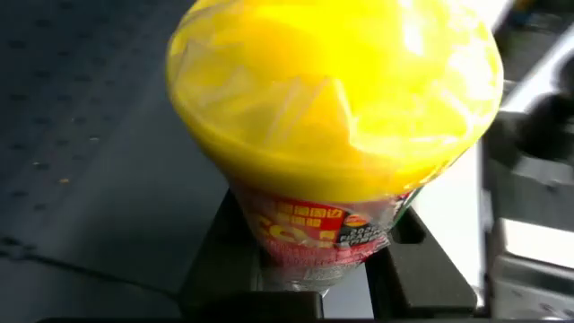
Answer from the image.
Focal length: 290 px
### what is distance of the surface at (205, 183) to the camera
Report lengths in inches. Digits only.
11.1

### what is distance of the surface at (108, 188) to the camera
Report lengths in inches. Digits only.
10.8

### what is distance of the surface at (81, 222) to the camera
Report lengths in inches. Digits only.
10.1

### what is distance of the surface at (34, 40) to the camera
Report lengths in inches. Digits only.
8.9

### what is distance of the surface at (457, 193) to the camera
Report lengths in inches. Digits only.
18.2

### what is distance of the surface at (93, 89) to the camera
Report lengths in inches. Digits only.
11.4

